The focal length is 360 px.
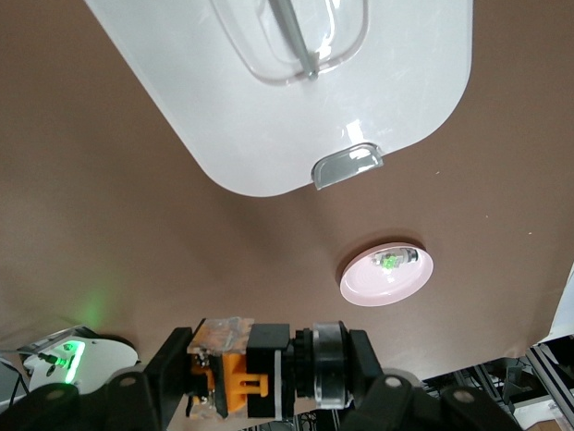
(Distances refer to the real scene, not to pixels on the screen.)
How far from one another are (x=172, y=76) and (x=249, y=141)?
0.075 meters

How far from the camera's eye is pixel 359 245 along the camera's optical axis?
641 mm

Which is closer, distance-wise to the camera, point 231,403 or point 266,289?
point 231,403

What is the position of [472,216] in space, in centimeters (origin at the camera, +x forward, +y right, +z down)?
(62.8, 33.0, 0.3)

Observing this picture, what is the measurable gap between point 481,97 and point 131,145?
458mm

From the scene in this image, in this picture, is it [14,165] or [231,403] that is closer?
[231,403]

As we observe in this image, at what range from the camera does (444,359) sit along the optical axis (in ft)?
3.431

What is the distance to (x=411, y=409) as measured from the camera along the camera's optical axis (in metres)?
0.103

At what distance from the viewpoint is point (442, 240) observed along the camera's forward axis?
2.173 ft

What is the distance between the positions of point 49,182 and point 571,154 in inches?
30.40

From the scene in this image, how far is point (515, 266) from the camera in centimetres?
75.7

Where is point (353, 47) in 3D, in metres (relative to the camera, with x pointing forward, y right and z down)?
(0.257, 0.048, -0.120)

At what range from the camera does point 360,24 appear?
0.247 m

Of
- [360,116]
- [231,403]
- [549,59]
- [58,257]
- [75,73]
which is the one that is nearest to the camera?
[231,403]

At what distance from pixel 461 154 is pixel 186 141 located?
16.54 inches

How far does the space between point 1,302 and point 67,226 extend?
237 mm

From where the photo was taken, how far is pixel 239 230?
577 mm

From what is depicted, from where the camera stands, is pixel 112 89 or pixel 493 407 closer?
pixel 493 407

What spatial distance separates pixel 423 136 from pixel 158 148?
1.049ft

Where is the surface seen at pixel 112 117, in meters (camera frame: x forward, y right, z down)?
(0.425, -0.206, -0.115)

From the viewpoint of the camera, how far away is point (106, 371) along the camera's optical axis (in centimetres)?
73.1

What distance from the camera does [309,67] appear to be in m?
0.247

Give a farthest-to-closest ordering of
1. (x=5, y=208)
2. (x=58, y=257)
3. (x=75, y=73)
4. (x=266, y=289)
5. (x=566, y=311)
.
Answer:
(x=566, y=311) → (x=266, y=289) → (x=58, y=257) → (x=5, y=208) → (x=75, y=73)
